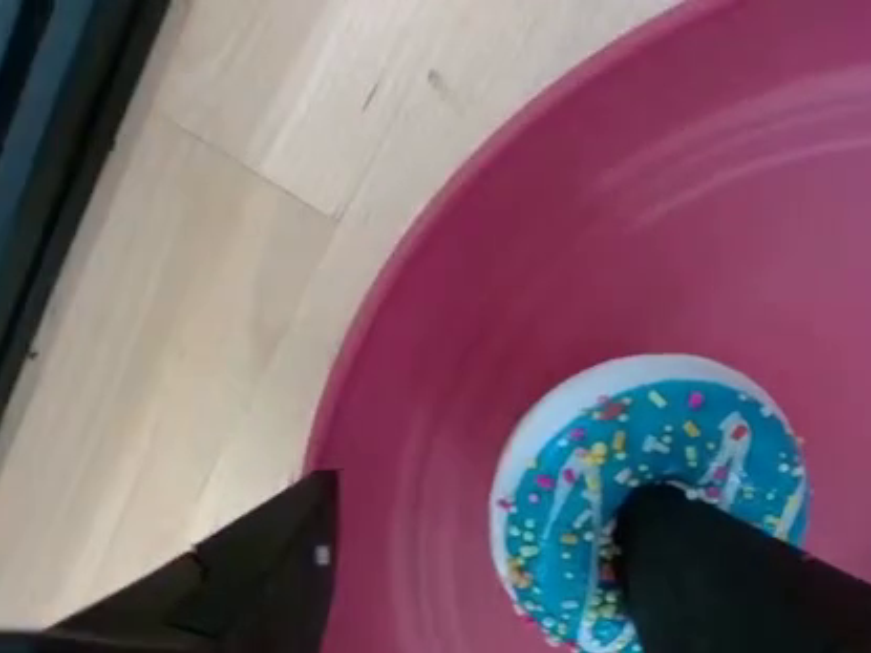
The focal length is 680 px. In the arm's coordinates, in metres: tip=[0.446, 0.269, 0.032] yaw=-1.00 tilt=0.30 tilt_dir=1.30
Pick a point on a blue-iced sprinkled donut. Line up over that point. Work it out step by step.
Blue-iced sprinkled donut: pixel (582, 504)
Spot straight below the gripper: (480, 503)
Error right in the picture ≈ 0.017 m
Error up in the picture ≈ 0.004 m
Picture right, in the arm's axes = (cos(yaw), sin(yaw)) = (cos(-1.00), sin(-1.00)) = (0.540, -0.841)
Picture up, in the arm's axes = (-sin(yaw), cos(yaw)) = (0.841, 0.540)
Move = error right × picture right + error up × picture up = 0.017 × (0.540, -0.841) + 0.004 × (0.841, 0.540) = (0.013, -0.012) m
New position = tip + move = (0.446, 0.269) + (0.013, -0.012) = (0.459, 0.257) m
Length of the move = √(0.013² + (-0.012)²) = 0.018 m
Lined up before moving (within 0.02 m)? 0.018 < 0.02, so yes
